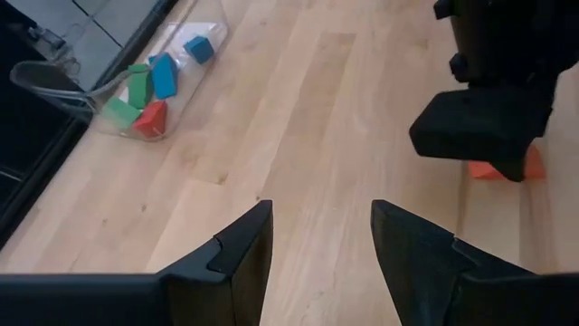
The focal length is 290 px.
From the image, the width of the cyan block at pixel (197, 46) is estimated at 1.5 in.
Along the camera's viewing axis, the red block at pixel (149, 123) is 14.4 in out.
